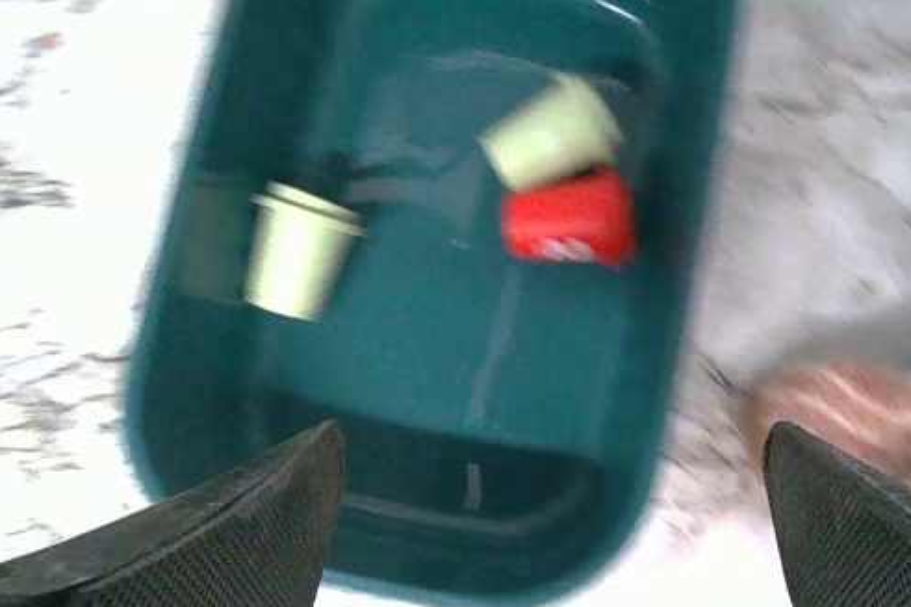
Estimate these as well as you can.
Q1. Am I right that the red pod @ (579,219) is wider than 1.8cm? Return JSON.
A1. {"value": true}

Q2. Roughly how long would you say the red pod @ (579,219) is, in cm? Return JSON.
A2. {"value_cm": 4.6}

